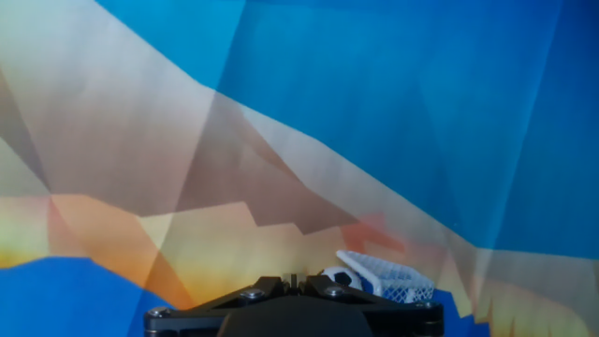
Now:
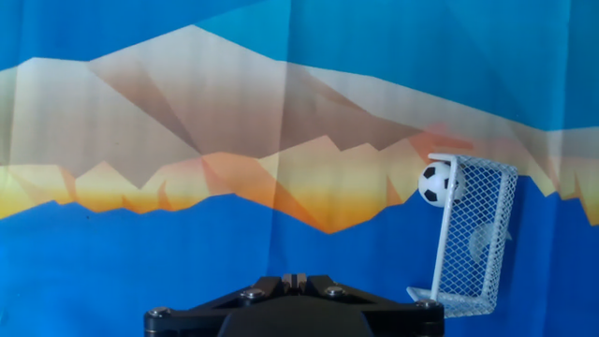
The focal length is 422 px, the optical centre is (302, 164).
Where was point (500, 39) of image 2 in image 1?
[458, 137]
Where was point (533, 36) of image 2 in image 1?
[489, 143]
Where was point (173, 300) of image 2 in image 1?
out of view
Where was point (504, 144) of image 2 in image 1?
[435, 253]
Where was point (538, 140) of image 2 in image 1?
[468, 256]
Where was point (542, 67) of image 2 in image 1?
[489, 178]
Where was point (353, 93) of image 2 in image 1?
[290, 155]
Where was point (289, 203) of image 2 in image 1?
[169, 284]
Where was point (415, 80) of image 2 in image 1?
[363, 159]
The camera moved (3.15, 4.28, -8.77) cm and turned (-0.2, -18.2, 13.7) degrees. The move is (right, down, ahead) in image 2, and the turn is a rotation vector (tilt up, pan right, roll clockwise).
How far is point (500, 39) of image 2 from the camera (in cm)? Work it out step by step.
Match in image 1: (458, 137)
Lens distortion: small
Without the rotation = (458, 137) rotated by (0.2, 18.2, -13.7) degrees = (622, 69)
Shift in x = 622 - 500 = 122 px
Pixels from centre = 622 - 302 = 320 px
Depth = (focal length × move right - pixels from centre × move ahead) / shift = (422 × 3.15 - 320 × (-8.77)) / 122 = (1329.3 - (-2806.4)) / 122 = 4135.7 / 122 = 33.9 cm
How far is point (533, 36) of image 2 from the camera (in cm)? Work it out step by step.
Match in image 1: (489, 143)
Lens distortion: small
Without the rotation = (489, 143) rotated by (0.2, 18.2, -13.7) degrees = (668, 64)
Shift in x = 668 - 533 = 135 px
Pixels from centre = 668 - 302 = 366 px
Depth = (focal length × move right - pixels from centre × move ahead) / shift = (422 × 3.15 - 366 × (-8.77)) / 135 = (1329.3 - (-3209.82)) / 135 = 4539.12 / 135 = 33.6 cm
